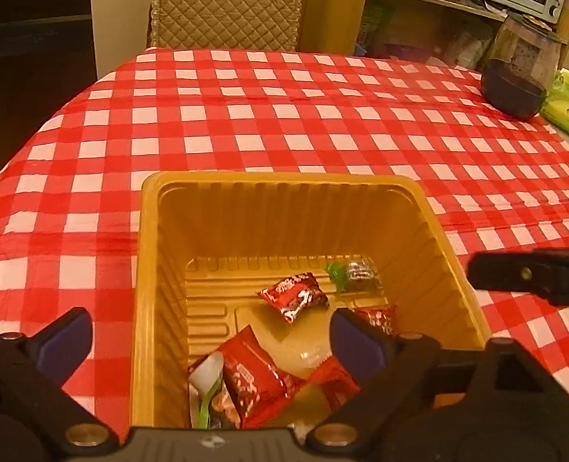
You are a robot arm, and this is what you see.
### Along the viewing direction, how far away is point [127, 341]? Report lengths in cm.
26.6

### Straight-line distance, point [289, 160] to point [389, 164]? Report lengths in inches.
4.7

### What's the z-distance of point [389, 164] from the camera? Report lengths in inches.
18.2

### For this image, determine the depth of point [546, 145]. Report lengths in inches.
23.2

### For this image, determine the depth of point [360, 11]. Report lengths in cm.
99.7

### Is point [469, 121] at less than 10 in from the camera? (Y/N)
N

